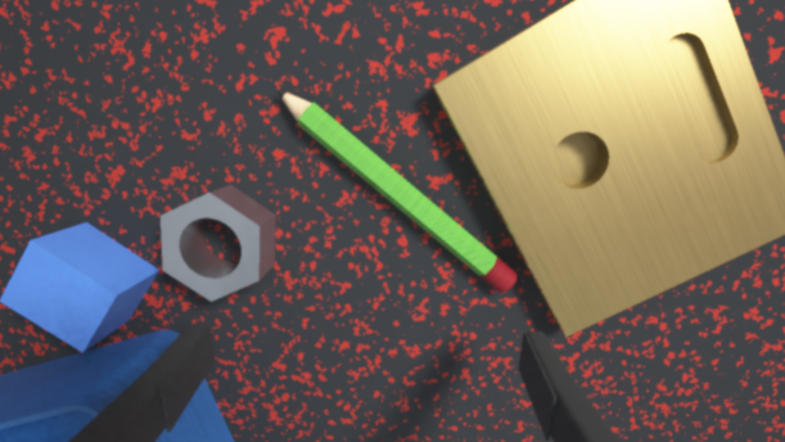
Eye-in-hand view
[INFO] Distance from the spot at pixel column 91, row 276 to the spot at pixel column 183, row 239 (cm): 3.6 centimetres
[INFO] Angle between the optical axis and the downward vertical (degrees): 13 degrees
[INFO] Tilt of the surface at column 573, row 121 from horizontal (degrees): 0 degrees
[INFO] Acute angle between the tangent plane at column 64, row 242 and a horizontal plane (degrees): 90 degrees
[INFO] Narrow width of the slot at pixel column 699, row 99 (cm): 1.6 centimetres
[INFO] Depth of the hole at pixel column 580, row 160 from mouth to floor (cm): 1.0 centimetres
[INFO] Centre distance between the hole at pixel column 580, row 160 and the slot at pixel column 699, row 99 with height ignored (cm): 4.5 centimetres
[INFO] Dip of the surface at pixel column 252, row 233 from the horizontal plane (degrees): 2 degrees
